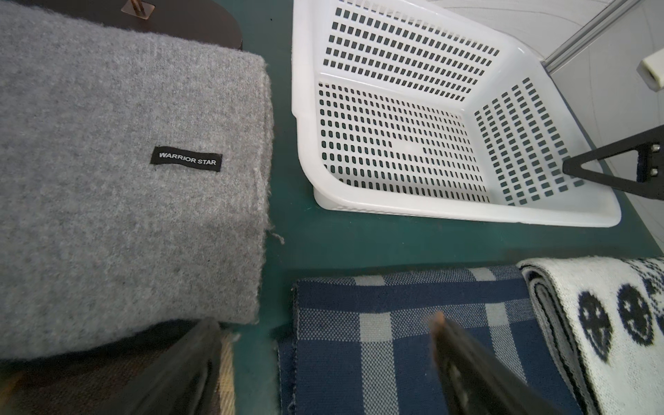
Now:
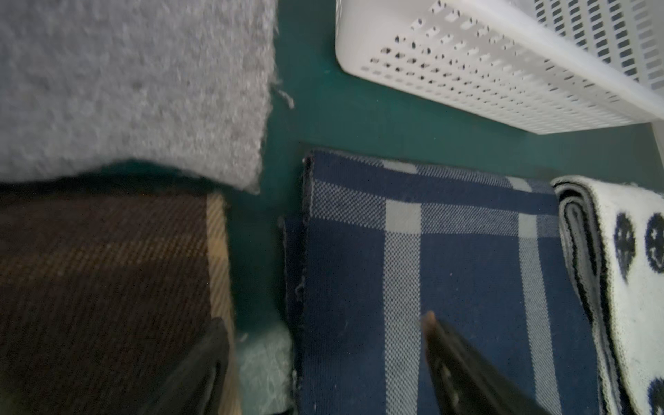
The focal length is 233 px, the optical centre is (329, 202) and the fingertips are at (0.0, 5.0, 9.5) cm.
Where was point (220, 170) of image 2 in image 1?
[229, 317]
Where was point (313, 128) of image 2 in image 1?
[300, 256]
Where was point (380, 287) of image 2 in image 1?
[360, 396]
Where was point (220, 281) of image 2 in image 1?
[228, 411]
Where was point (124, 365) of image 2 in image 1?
out of view
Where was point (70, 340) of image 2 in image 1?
out of view
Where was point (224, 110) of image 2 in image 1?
[232, 273]
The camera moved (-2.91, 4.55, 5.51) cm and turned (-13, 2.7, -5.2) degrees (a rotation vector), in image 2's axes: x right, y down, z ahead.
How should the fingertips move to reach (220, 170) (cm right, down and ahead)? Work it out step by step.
Same point in image 1: (229, 317)
Lens distortion: small, but non-square pixels can throw off triangulation
Estimated depth ≈ 11.6 cm
Right of the camera = (x − centre x) × depth / focal length = (220 − 329) × 11.6 / 233 = -5.4 cm
Down from the camera = (y − centre y) × depth / focal length = (170 − 202) × 11.6 / 233 = -1.6 cm
From the fingertips = (right, down, depth) − fingertips = (-5.4, -1.6, 11.6) − (0.0, 5.0, 9.5) = (-5.4, -6.6, 2.1) cm
Between the fingers? no
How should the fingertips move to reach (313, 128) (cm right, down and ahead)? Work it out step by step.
Same point in image 1: (300, 256)
Lens distortion: small, but non-square pixels can throw off triangulation
Estimated depth ≈ 16.9 cm
Right of the camera ≈ -1.2 cm
Down from the camera ≈ -5.0 cm
From the fingertips = (right, down, depth) − fingertips = (-1.2, -5.0, 16.9) − (0.0, 5.0, 9.5) = (-1.2, -10.0, 7.4) cm
Between the fingers? no
